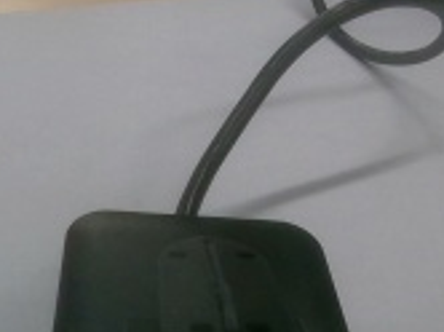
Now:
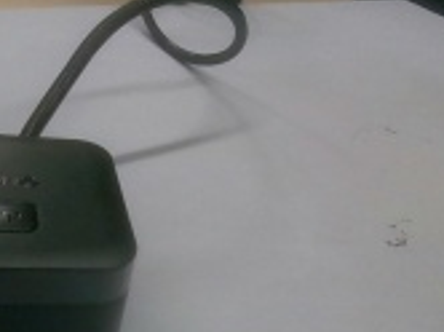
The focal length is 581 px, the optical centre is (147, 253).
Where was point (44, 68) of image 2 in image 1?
[204, 73]
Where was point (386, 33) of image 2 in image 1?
out of view
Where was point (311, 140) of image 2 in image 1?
out of view
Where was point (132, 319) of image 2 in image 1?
out of view
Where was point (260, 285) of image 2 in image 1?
out of view
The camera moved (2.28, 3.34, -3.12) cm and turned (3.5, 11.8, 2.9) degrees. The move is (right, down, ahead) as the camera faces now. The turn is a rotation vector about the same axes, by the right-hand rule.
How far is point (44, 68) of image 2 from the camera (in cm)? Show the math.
Same point in image 1: (204, 73)
Lens distortion: small
Corrected for the turn = (204, 73) rotated by (-3.5, -11.8, -2.9) degrees = (76, 111)
Disparity in y = 111 - 68 = 43 px
Pixels from centre = 111 - 253 = -142 px
Depth = (focal length * move down - pixels from centre * move ahead) / disparity = (581 * 3.34 - (-142) * (-3.12)) / 43 = (1940.54 - 443.04) / 43 = 1497.5 / 43 = 34.8 cm
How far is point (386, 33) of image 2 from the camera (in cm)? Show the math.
Same point in image 1: out of view, so can't triangulate
Estimated depth: about 55.0 cm
